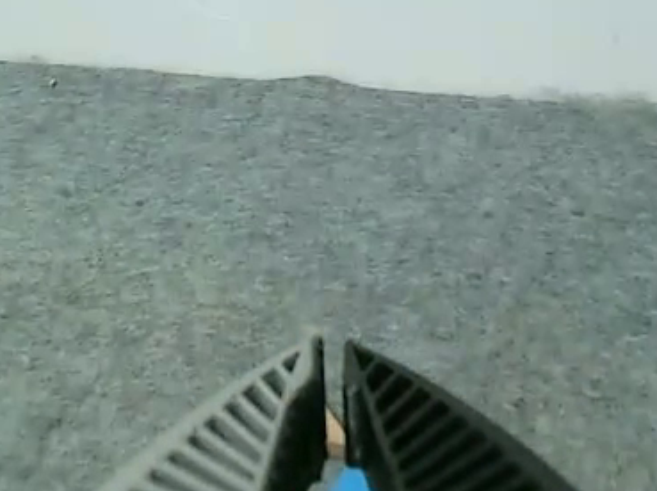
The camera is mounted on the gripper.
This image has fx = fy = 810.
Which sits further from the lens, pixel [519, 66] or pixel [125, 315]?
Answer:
Looks like pixel [519, 66].
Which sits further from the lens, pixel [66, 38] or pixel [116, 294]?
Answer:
Looks like pixel [66, 38].
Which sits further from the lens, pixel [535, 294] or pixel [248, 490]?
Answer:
Looks like pixel [535, 294].
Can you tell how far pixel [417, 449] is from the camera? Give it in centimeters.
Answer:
It's about 9.8 centimeters away.
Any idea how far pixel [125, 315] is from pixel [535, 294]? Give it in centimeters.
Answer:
That's roughly 17.6 centimeters.
